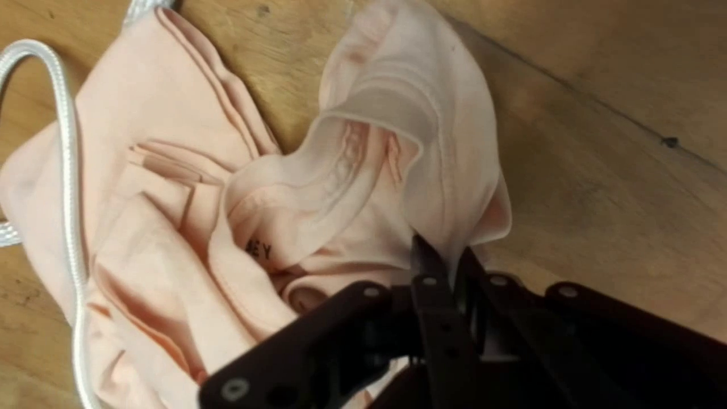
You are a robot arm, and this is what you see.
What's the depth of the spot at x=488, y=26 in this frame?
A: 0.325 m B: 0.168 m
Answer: B
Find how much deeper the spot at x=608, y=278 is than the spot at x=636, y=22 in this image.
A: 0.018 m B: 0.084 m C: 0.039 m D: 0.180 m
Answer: C
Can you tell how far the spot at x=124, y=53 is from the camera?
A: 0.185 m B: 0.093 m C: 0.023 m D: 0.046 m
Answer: A
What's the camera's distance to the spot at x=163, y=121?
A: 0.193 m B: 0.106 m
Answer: A
